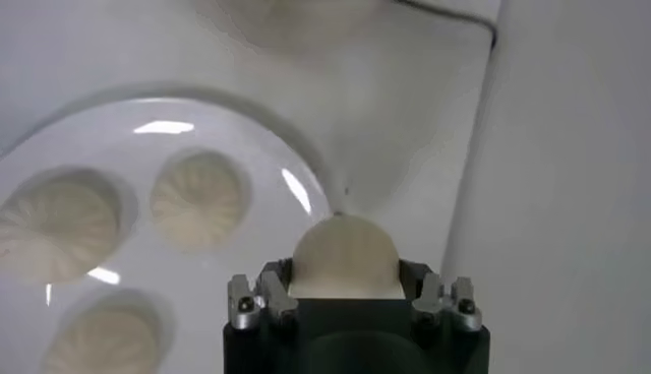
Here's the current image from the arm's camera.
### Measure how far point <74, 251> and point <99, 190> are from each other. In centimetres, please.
6.1 centimetres

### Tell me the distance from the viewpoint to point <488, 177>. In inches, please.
17.6 inches

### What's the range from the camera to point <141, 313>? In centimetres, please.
30.5 centimetres

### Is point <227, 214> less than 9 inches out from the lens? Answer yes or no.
No

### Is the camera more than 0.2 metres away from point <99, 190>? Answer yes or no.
Yes

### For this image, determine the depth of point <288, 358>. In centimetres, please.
12.9 centimetres

